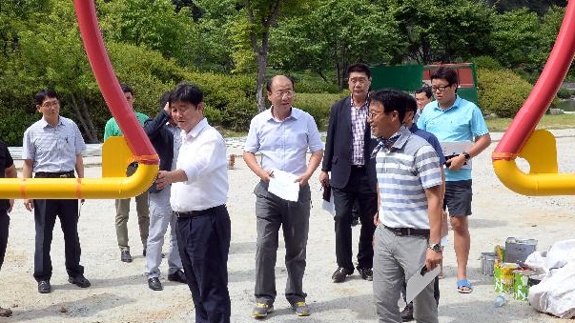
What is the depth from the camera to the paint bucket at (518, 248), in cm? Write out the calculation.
Opposite edges: (503, 248), (536, 248)
Physical span across the line of sight ≈ 30.8 cm
Apparent span = 536 - 503 = 33 px
Focal length ≈ 700 px
Distance = focal length × physical span / apparent span = 700 × 30.8 / 33 = 653.3 cm
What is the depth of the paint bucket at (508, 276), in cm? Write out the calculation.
Opposite edges: (506, 262), (506, 293)
Physical span across the line of sight ≈ 26.9 cm
Apparent span = 293 - 262 = 31 px
Distance = focal length × physical span / apparent span = 700 × 26.9 / 31 = 607.4 cm
